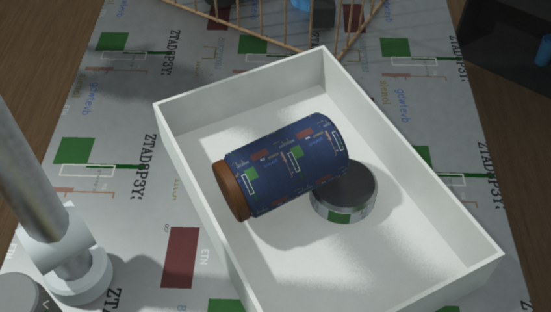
how far away is the jar near [281, 166] from the camera in this shot
Tell me briefly. -> Its depth is about 59.2 cm.
Verify: the cube near [323, 13] has smaller depth from the camera than the can near [346, 195]. -> No
I'd like to know which is nearer the camera: the spot at [176, 92] or the spot at [279, 240]. Tell me briefly. -> The spot at [279, 240] is nearer.
What distance is the spot at [286, 249] from the camera at? Tell me briefly. -> 64.6 cm, roughly.
What's the distance to the spot at [132, 192] from the camera position? Tell me briefly. -> 70.3 cm, roughly.
For my depth test, please say which of the spot at [518, 95] and the spot at [128, 234] is the farther object. Tell me briefly. -> I'd go with the spot at [518, 95].
What is the Euclidean distance between the can near [346, 195] and the cube near [323, 13]? Tell me briefly. -> About 37.4 cm.
Range to the spot at [295, 164]? Tell me briefly. -> Approximately 59.6 cm.
